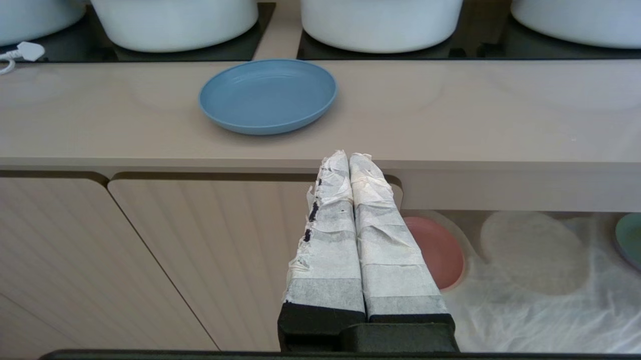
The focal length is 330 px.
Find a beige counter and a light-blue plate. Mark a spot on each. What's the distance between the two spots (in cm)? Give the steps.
Beige counter: pixel (450, 110), depth ≈ 47.2 cm
Light-blue plate: pixel (267, 95), depth ≈ 50.3 cm
Difference across the image ≈ 27.1 cm
Depth difference = 50.3 − 47.2 = 3.1 cm
Straight-line distance = √(difference across the image² + depth difference²) = √(27.1² + 3.1²) = 27.3 cm
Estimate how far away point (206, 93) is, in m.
0.48
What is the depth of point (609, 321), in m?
0.71
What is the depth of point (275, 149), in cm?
41.9
